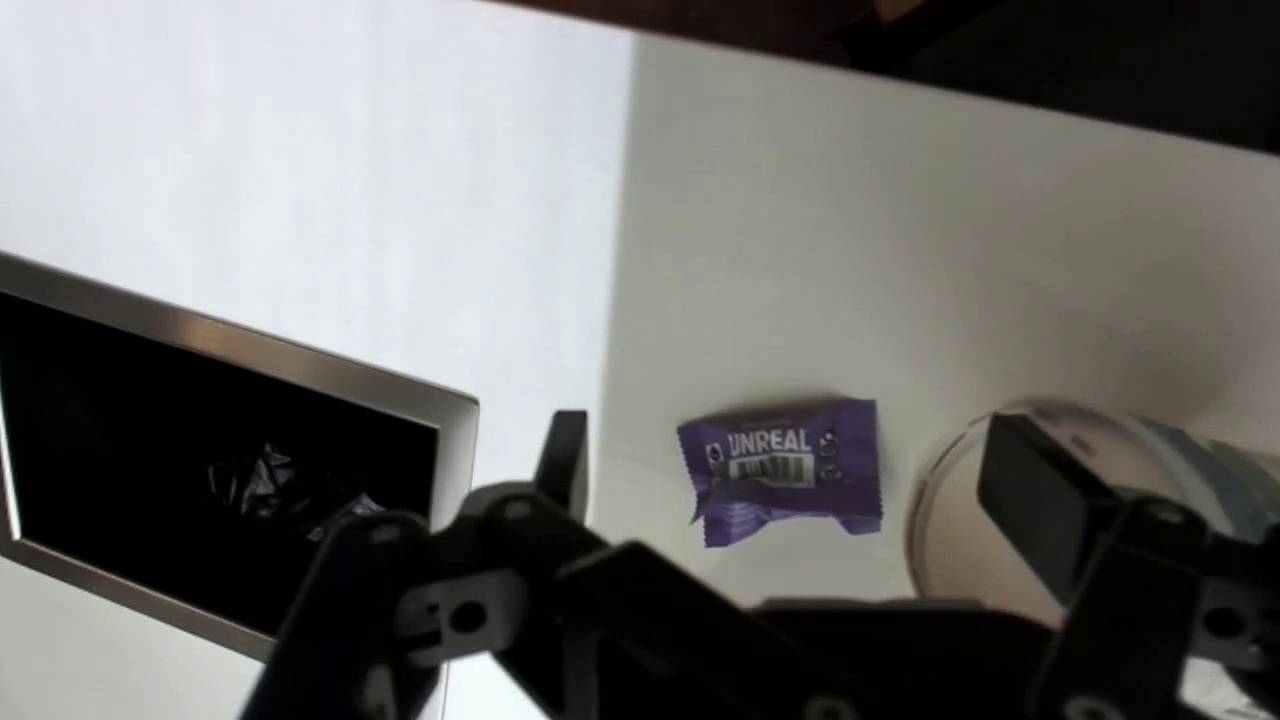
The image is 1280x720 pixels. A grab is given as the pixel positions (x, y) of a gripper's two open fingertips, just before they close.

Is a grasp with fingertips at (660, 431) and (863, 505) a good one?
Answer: No

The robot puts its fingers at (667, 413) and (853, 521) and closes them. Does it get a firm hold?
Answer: No

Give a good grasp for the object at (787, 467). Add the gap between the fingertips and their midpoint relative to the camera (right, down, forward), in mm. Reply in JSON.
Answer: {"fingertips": [[684, 494], [899, 462]], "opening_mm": 82, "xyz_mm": [53, 44, 276]}

